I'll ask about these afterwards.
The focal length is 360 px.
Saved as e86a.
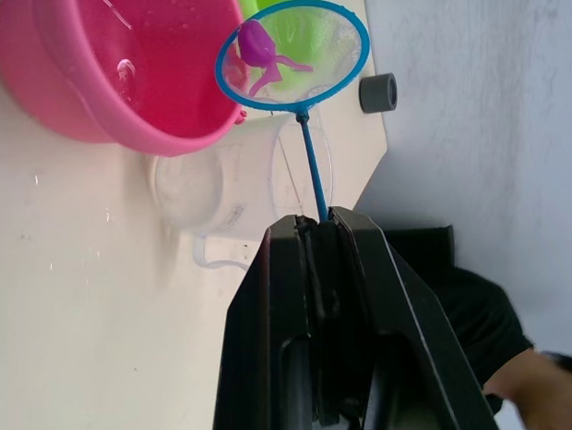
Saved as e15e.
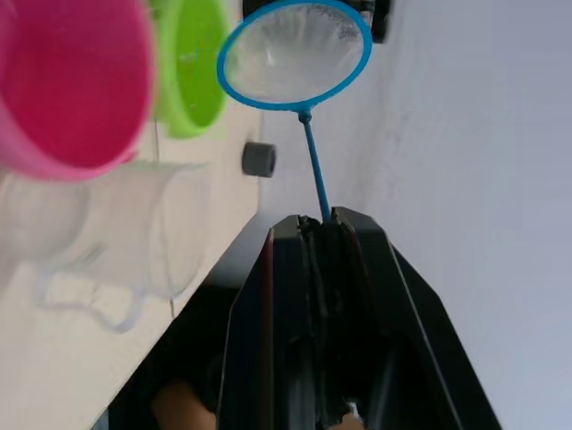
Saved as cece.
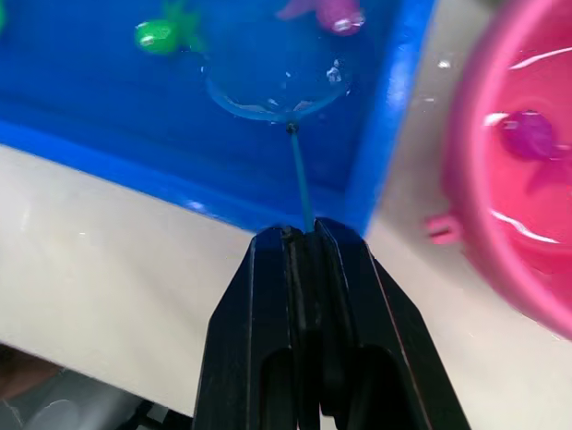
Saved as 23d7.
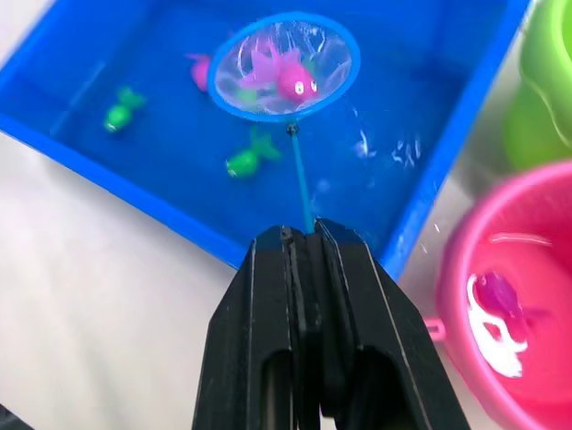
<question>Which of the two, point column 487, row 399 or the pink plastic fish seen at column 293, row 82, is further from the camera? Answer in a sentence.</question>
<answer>The pink plastic fish seen at column 293, row 82 lies farther out.</answer>
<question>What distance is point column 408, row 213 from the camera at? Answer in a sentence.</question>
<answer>It's about 16.4 cm away.</answer>
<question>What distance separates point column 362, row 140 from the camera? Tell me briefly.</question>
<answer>Approximately 23.8 cm.</answer>
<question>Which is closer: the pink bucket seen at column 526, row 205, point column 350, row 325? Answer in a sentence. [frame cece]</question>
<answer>Point column 350, row 325 is in front.</answer>
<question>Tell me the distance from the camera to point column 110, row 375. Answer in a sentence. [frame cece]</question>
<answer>It's roughly 25.5 cm from the lens.</answer>
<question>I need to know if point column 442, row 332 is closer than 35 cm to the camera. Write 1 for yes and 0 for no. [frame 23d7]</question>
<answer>1</answer>
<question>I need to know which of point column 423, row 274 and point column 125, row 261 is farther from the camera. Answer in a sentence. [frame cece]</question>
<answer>Point column 125, row 261 is the more distant one.</answer>
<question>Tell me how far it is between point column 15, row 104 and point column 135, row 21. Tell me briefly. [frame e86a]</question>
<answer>Close to 8.4 cm.</answer>
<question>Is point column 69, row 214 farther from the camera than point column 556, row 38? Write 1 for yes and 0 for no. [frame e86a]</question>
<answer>0</answer>
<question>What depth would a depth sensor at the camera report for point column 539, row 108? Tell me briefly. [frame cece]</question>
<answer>15.1 cm, roughly.</answer>
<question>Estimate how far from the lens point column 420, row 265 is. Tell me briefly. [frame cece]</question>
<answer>Around 18.1 cm.</answer>
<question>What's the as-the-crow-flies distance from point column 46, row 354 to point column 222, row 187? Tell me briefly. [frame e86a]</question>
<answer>About 13.6 cm apart.</answer>
